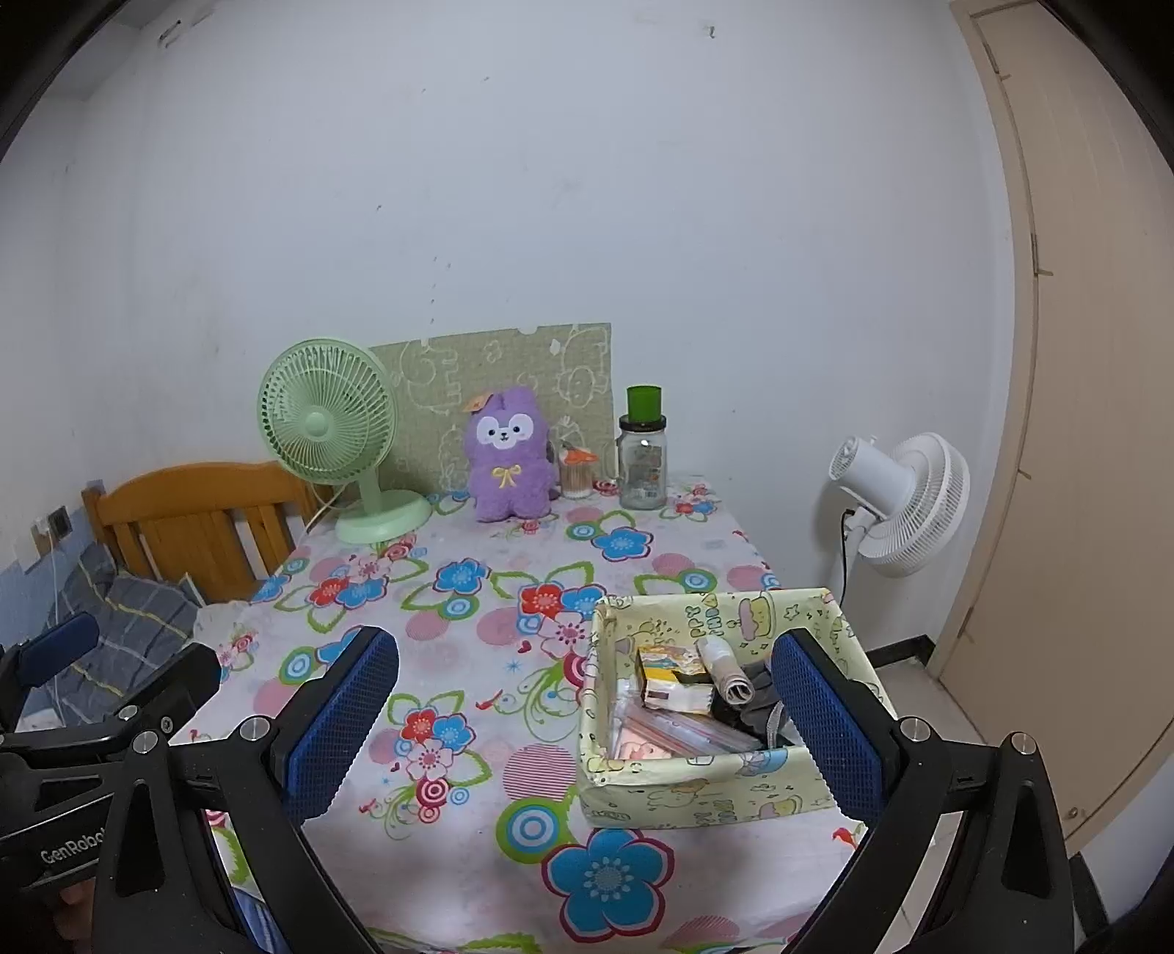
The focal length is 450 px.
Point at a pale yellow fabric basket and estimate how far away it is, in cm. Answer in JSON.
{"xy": [711, 789], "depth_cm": 21.6}
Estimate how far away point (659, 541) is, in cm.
61.2
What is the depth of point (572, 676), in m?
0.40
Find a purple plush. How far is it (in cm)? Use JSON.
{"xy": [511, 475], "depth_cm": 67.8}
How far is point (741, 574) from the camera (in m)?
0.53
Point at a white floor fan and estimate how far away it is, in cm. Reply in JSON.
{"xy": [915, 492], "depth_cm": 64.6}
